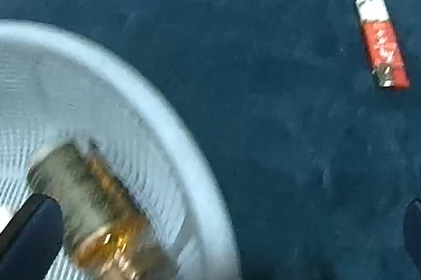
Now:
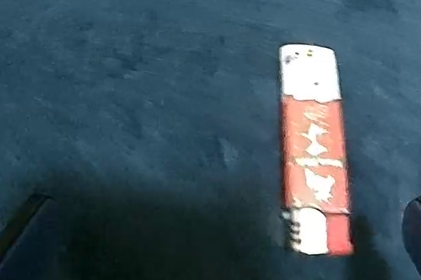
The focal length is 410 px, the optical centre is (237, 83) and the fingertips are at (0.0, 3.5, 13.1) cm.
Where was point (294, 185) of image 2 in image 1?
[374, 57]
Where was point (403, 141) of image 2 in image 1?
out of view
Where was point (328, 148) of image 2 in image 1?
[387, 40]
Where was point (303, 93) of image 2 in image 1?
[371, 18]
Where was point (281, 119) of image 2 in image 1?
[361, 31]
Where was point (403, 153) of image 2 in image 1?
out of view
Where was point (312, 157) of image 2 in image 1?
[380, 44]
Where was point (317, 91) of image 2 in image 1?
[378, 16]
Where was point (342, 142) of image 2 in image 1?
[394, 38]
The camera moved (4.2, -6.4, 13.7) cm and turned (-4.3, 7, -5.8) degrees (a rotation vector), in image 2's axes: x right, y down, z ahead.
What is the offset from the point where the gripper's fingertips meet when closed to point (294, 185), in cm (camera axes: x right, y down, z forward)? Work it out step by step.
In image 1: (374, 57)
Lens distortion: small
With the camera's turn undone = (374, 57) rotated by (4.3, -7, 5.8) degrees = (324, 38)
Shift in y = 38 - 185 = -147 px
Pixels from centre = 38 - 83 = -45 px
Depth = (focal length · move down - pixels from centre · move ahead) / shift = (410 · (-6.4) - (-45) · 13.7) / (-147) = (-2624 - (-616.5)) / (-147) = -2007.5 / (-147) = 13.7 cm
Right of the camera ≈ 2.0 cm
Down from the camera ≈ 3.5 cm
Offset = (right, down, depth) - fingertips = (2.0, 3.5, 13.7) - (0.0, 3.5, 13.1) = (2.0, 0.0, 0.6) cm
Is that point where the fingertips would close? yes
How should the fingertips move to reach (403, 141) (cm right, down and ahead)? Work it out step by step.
In image 1: out of view, so can't triangulate
Estimated depth ≈ 15.3 cm
Right of the camera ≈ 6.6 cm
Down from the camera ≈ 2.3 cm
Offset = (right, down, depth) - fingertips = (6.6, 2.3, 15.3) - (0.0, 3.5, 13.1) = (6.6, -1.2, 2.2) cm
Is that point where the fingertips would close? no
